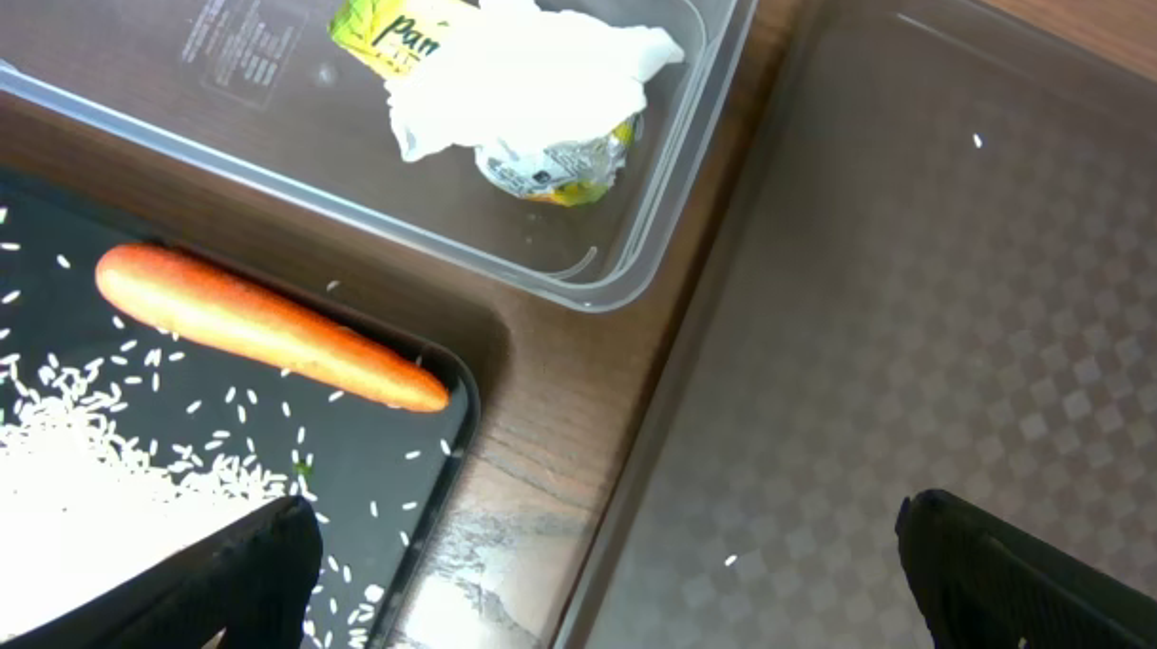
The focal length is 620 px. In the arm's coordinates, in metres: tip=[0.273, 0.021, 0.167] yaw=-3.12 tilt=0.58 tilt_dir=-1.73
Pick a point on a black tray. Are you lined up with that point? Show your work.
Black tray: pixel (361, 437)
Spot straight below the gripper: (562, 432)
Error right in the picture ≈ -0.084 m
Error up in the picture ≈ -0.002 m
Picture right, in the arm's axes = (cos(yaw), sin(yaw)) = (cos(-3.12), sin(-3.12)) = (-1.000, -0.022)
Picture up, in the arm's axes = (-sin(yaw), cos(yaw)) = (0.022, -1.000)
Move = error right × picture right + error up × picture up = -0.084 × (-1.000, -0.022) + (-0.002) × (0.022, -1.000) = (0.084, 0.004) m
New position = tip + move = (0.273, 0.021) + (0.084, 0.004) = (0.357, 0.025) m
Distance to move = √(0.084² + 0.004²) = 0.084 m
Lined up (within 0.02 m)? 0.084 ≥ 0.02, so no
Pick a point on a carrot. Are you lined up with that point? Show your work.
Carrot: pixel (179, 295)
Spot straight below the gripper: (562, 432)
Error right in the picture ≈ -0.146 m
Error up in the picture ≈ 0.052 m
Picture right, in the arm's axes = (cos(yaw), sin(yaw)) = (cos(-3.12), sin(-3.12)) = (-1.000, -0.022)
Picture up, in the arm's axes = (-sin(yaw), cos(yaw)) = (0.022, -1.000)
Move = error right × picture right + error up × picture up = -0.146 × (-1.000, -0.022) + 0.052 × (0.022, -1.000) = (0.147, -0.049) m
New position = tip + move = (0.273, 0.021) + (0.147, -0.049) = (0.420, -0.028) m
Distance to move = √(0.147² + (-0.049)²) = 0.155 m
Lined up (within 0.02 m)? 0.155 ≥ 0.02, so no
